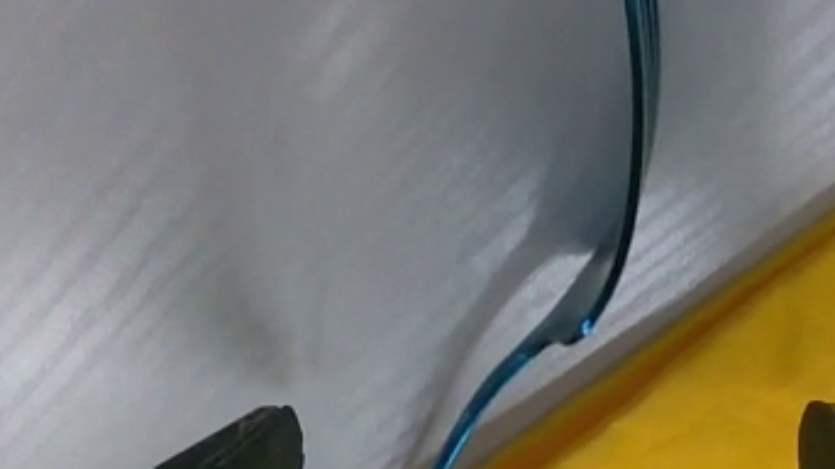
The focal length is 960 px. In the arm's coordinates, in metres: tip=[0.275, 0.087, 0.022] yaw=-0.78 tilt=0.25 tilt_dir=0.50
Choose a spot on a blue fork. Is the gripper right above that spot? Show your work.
Blue fork: pixel (584, 304)
Where the gripper would land: (542, 391)
Gap right in the picture ~ 0.006 m
Gap up in the picture ~ 0.018 m
Picture right, in the arm's axes = (cos(yaw), sin(yaw)) = (cos(-0.78), sin(-0.78)) = (0.711, -0.703)
Picture up, in the arm's axes = (-sin(yaw), cos(yaw)) = (0.703, 0.711)
Move = gap right * picture right + gap up * picture up = 0.006 * (0.711, -0.703) + 0.018 * (0.703, 0.711) = (0.017, 0.009) m
Goal = tip + move = (0.275, 0.087) + (0.017, 0.009) = (0.292, 0.096) m
Length of the move = sqrt(0.017**2 + 0.009**2) = 0.019 m
Lined up (within 0.02 m)? 0.019 < 0.02, so yes
